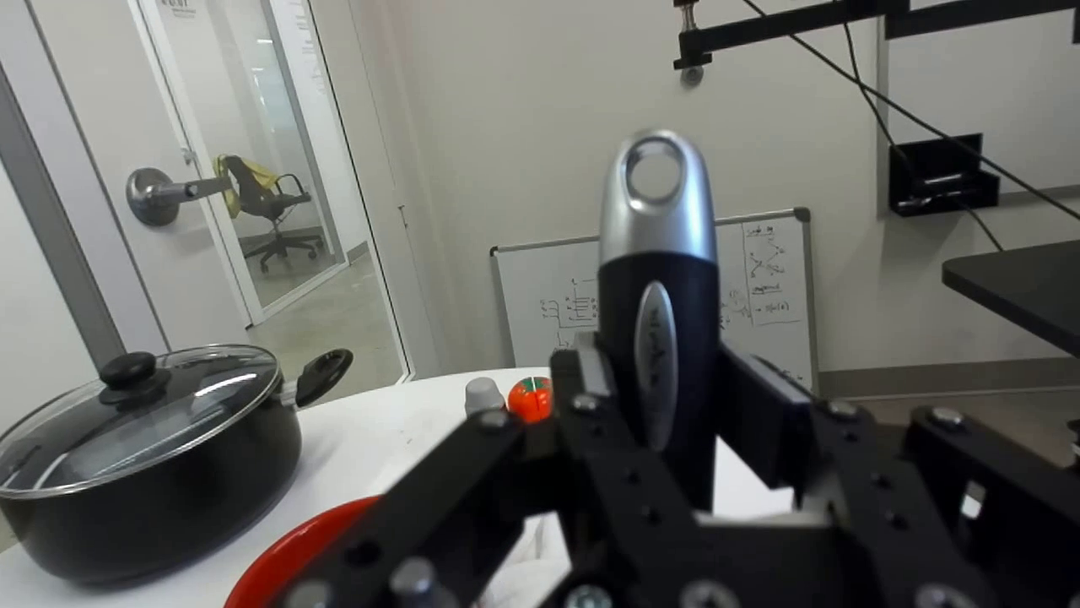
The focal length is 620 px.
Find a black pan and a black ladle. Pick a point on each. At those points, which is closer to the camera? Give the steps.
Black pan: pixel (169, 498), depth ≈ 48.2 cm
Black ladle: pixel (657, 338), depth ≈ 14.9 cm
Compare the depths: 14.9 < 48.2
Answer: black ladle
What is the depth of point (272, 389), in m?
0.563
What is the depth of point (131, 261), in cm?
87.7
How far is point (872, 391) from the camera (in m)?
2.077
